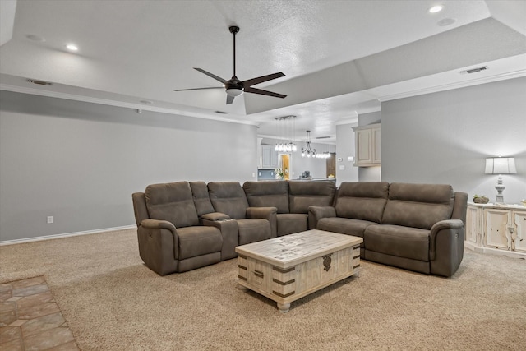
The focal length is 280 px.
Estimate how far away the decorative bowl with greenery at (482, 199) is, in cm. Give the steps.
Edges: (472, 198), (489, 200)
Actual size: about 24.9 cm
Size in the image = sqrt((489 - 472)^2 + (200 - 198)^2) = 17 px
Depth = focal length * actual size / size in the image = 280 * 24.9 / 17 = 410.1 cm
